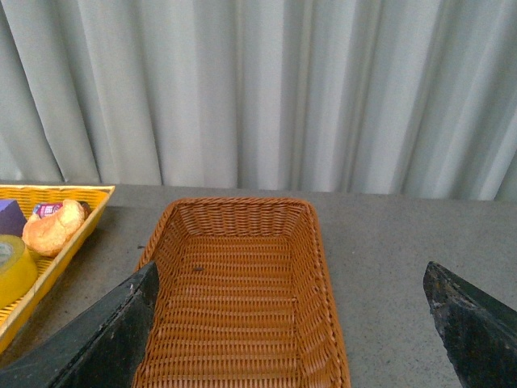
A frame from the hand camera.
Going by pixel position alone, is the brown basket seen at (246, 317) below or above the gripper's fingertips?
below
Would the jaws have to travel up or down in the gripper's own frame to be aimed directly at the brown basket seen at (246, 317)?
down
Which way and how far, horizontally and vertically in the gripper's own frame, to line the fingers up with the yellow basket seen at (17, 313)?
0.278m to the left and 0.220m down
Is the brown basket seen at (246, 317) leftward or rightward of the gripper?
left
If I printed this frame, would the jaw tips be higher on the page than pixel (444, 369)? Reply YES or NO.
YES
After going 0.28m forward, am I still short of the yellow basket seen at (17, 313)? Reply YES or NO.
NO
